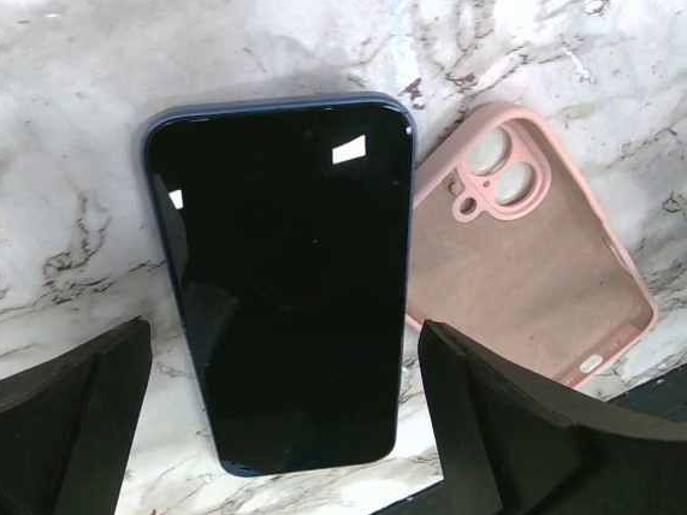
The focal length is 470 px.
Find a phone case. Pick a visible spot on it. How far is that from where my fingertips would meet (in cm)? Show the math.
Where the fingertips would meet: pixel (284, 332), depth ≈ 14.9 cm
Phone case: pixel (520, 264), depth ≈ 18.6 cm
Ahead = object depth - fingertip depth = 18.6 - 14.9 = 3.7 cm
Right of the fingertips ≈ 9.2 cm
Down from the fingertips ≈ -2.2 cm
Distance = √(ahead² + right² + down²) = √(3.7² + 9.2² + (-2.2)²) = 10.2 cm
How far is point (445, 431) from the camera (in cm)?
12.4
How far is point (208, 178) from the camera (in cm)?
12.1
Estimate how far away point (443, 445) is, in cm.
12.5
